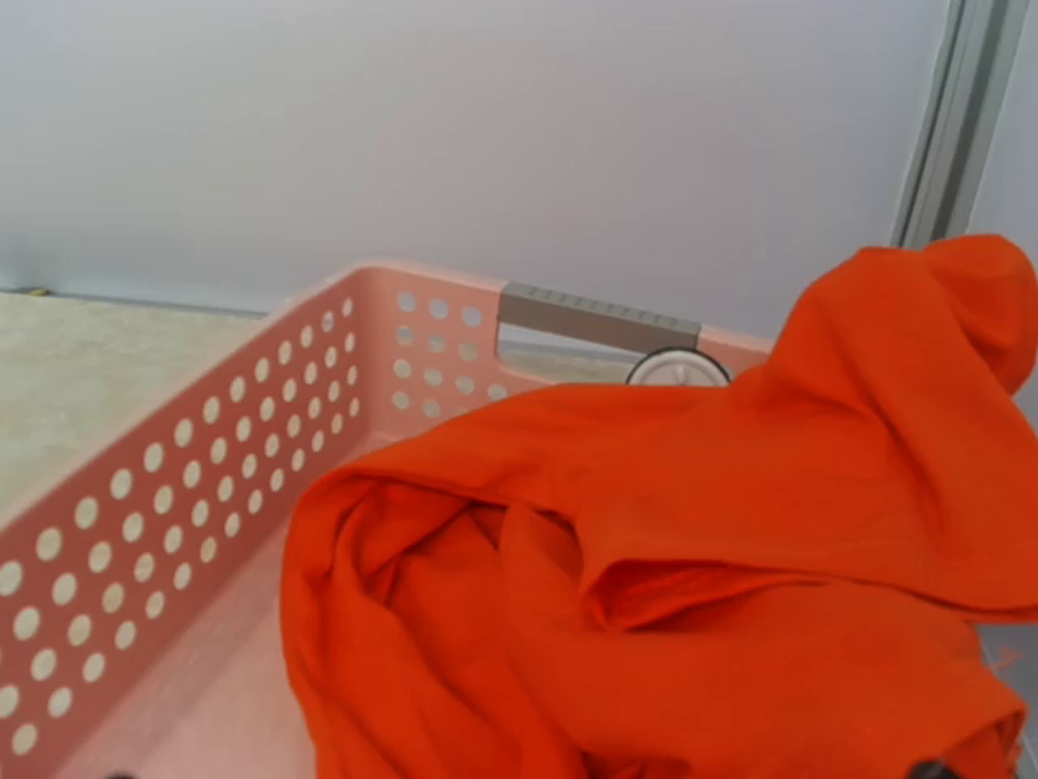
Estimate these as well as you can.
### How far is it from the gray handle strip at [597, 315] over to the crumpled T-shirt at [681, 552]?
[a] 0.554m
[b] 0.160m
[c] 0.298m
b

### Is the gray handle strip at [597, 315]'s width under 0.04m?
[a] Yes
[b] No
a

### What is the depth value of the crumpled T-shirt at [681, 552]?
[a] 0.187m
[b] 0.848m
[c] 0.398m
a

